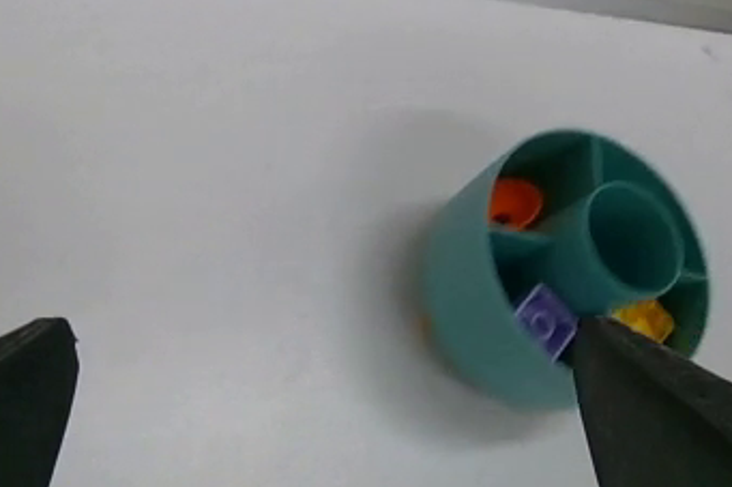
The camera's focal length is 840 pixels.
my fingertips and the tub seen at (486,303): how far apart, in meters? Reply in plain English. Something like 0.290 metres.
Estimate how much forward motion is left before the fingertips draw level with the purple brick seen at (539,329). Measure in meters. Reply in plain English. 0.162 metres along the approach axis.
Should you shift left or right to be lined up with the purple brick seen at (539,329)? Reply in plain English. Looks like right.
